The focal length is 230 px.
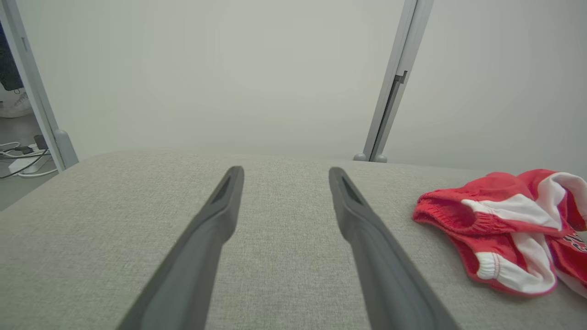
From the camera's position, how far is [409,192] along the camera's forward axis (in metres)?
0.331

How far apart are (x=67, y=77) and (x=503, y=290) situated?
0.983 meters

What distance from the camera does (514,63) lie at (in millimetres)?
586

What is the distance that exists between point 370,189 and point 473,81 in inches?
21.48

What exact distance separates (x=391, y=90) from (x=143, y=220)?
25.89 inches

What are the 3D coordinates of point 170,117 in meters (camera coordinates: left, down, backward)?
(0.364, -0.121, -0.661)

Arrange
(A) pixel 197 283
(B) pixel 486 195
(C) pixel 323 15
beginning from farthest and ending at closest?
1. (C) pixel 323 15
2. (B) pixel 486 195
3. (A) pixel 197 283

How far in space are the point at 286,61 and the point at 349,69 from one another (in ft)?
0.553

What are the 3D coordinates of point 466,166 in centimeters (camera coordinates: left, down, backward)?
(-58.8, 2.9, -74.8)

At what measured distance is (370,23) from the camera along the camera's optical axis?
1.791 feet

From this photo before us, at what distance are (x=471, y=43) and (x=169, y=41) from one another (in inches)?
30.58

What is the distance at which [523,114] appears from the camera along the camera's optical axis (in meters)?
0.658

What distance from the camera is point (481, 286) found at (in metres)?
0.203

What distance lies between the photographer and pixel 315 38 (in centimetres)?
56.2

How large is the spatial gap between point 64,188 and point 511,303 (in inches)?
20.56

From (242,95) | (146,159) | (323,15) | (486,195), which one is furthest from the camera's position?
(242,95)

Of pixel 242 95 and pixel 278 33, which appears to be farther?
pixel 242 95

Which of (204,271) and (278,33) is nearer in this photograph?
(204,271)

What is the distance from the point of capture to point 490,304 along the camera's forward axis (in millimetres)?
188

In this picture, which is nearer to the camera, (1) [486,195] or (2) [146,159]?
(1) [486,195]

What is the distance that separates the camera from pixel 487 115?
25.97 inches

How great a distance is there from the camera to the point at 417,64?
1.945ft

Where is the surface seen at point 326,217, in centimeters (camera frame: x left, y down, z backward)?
(-4.0, 7.1, -26.6)
